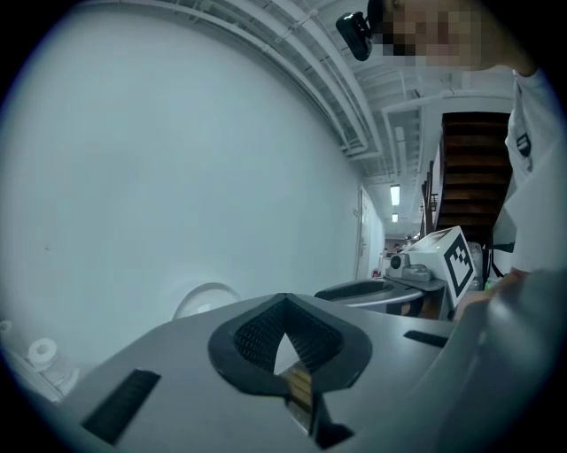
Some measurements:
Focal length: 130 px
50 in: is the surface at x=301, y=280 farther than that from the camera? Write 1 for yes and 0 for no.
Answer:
0
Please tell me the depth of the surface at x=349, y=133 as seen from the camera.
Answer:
147.4 cm
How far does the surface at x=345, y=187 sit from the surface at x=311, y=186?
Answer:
82.6 cm
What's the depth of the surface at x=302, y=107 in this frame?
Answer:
102.4 cm
